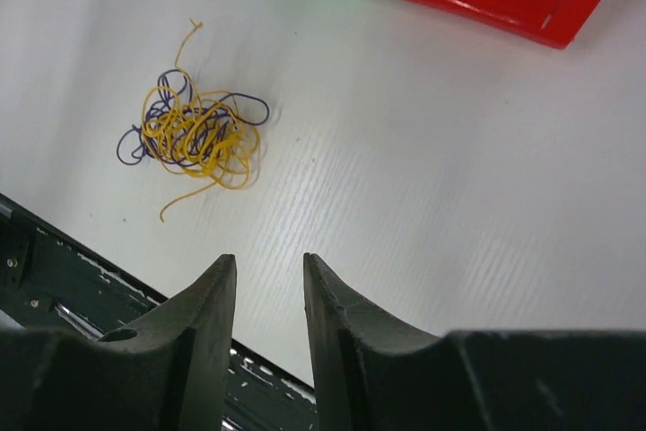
Q1. How far would my fingertips travel in a straight line to get to the red plastic tray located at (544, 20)? Answer in a sentence.
A1. The red plastic tray lies roughly 19.4 cm from the fingertips.

